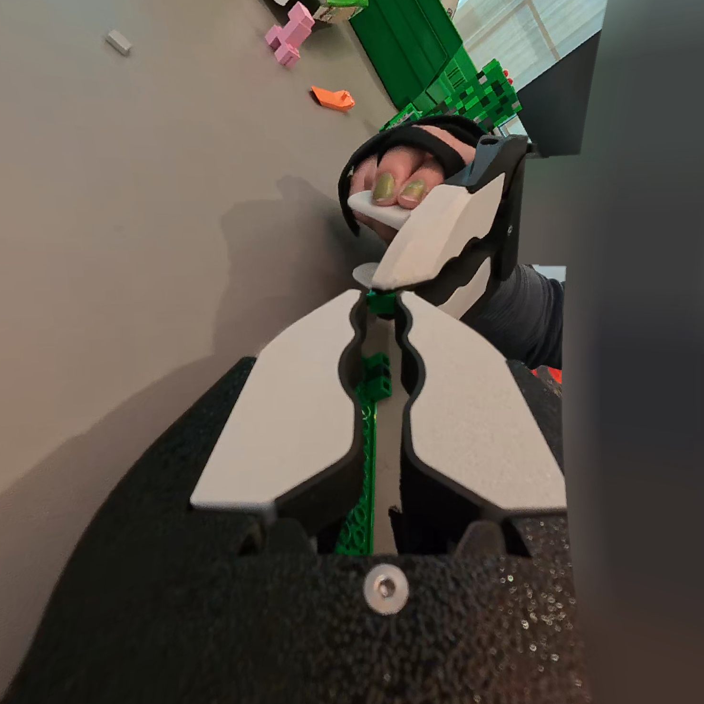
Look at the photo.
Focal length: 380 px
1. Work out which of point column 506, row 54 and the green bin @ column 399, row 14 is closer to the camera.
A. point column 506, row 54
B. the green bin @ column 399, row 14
B
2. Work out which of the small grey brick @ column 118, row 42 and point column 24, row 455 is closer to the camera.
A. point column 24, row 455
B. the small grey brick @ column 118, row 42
A
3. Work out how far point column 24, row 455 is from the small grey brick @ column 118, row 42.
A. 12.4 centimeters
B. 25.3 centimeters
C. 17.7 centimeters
C
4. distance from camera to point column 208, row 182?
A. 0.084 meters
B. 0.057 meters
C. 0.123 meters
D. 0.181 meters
D
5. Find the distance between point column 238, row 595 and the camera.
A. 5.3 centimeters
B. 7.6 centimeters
A
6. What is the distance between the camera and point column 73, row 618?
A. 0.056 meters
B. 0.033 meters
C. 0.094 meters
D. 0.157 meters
A
